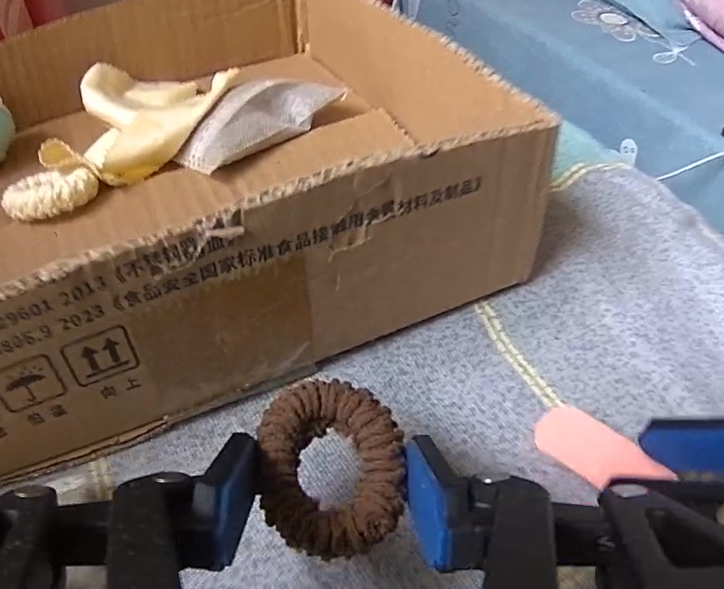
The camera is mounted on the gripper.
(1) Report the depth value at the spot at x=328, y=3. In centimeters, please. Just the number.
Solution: 34.3
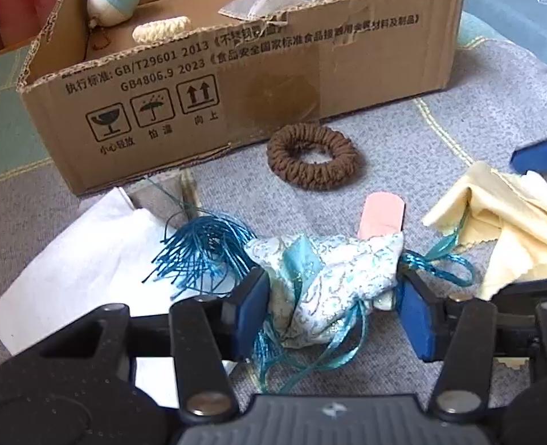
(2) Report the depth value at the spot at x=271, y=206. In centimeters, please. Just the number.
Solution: 21.8
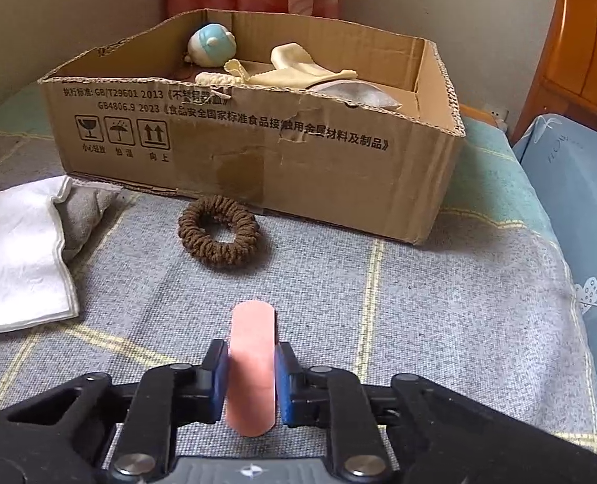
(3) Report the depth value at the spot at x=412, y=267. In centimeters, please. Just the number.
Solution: 21.8
